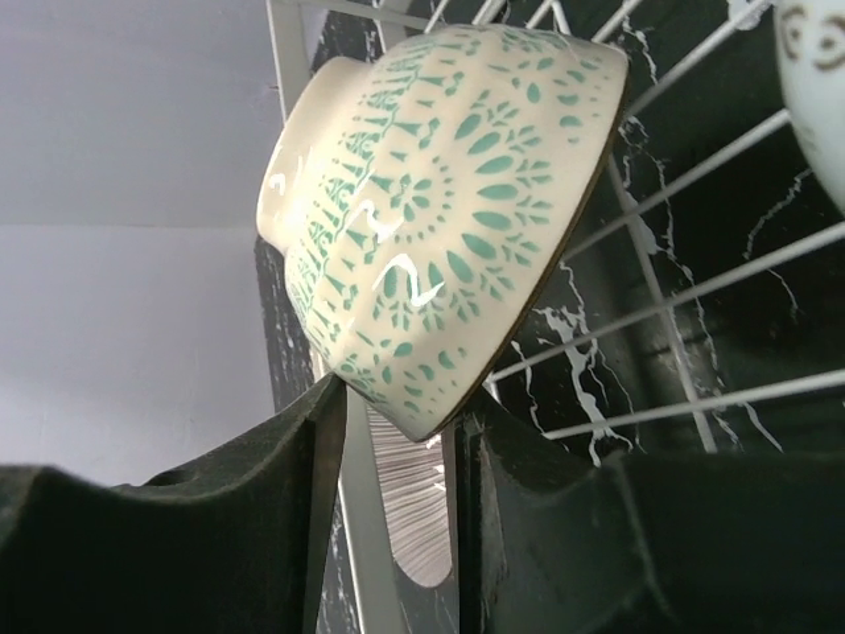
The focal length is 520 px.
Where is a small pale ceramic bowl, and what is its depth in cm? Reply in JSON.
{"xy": [432, 171], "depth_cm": 9.8}
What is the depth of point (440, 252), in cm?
9.7
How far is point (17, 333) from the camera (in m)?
0.746
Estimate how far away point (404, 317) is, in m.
0.102
